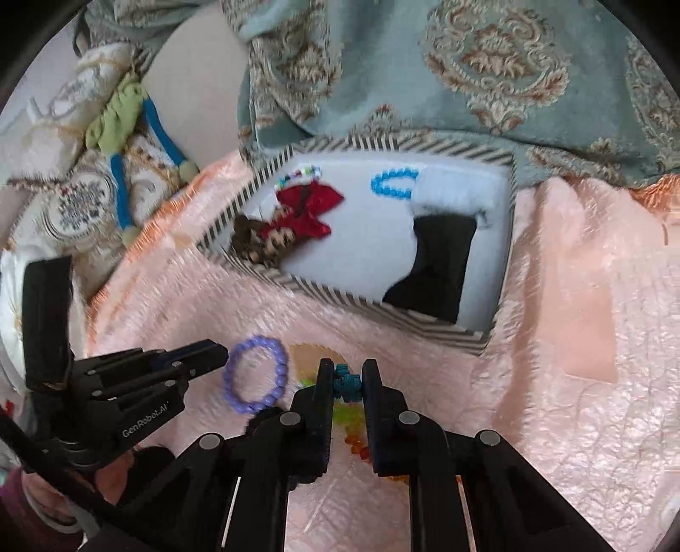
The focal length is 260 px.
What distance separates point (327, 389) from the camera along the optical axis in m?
0.099

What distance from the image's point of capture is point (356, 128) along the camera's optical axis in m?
0.346

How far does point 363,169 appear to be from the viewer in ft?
1.035

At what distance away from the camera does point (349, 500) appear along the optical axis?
12.7 centimetres

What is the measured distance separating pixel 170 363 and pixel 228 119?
623mm

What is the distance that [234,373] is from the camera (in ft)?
0.677

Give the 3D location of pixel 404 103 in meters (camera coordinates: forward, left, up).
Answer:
(0.285, -0.087, 0.280)

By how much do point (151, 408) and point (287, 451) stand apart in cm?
8.1

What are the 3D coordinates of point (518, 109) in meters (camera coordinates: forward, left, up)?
(0.213, -0.230, 0.251)

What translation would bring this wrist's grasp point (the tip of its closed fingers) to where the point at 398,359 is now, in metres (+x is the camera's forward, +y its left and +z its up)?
(0.048, -0.038, -0.004)

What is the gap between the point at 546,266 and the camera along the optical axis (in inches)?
5.98

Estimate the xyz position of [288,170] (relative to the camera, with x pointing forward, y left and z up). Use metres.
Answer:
(0.370, 0.085, 0.206)

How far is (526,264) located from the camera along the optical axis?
0.167m

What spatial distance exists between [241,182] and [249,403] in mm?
406

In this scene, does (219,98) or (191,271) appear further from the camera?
(219,98)

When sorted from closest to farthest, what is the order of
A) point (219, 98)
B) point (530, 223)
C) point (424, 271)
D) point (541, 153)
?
point (424, 271) → point (530, 223) → point (541, 153) → point (219, 98)

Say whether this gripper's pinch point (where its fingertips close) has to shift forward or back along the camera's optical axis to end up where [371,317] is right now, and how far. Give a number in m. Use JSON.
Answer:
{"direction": "forward", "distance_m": 0.064}

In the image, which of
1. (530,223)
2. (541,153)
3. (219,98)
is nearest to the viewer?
(530,223)

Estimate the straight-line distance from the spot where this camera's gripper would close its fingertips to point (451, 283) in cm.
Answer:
8.4

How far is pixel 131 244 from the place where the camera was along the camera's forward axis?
1.562 ft

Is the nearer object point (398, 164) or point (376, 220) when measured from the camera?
point (376, 220)

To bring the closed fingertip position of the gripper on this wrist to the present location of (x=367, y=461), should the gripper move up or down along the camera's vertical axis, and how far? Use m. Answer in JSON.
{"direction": "down", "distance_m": 0.062}

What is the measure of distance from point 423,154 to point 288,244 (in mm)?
204

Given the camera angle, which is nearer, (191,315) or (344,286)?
(344,286)

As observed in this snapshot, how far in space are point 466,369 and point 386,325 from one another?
0.219 feet

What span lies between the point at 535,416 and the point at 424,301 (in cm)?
10.0

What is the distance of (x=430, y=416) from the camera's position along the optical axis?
14.7 centimetres
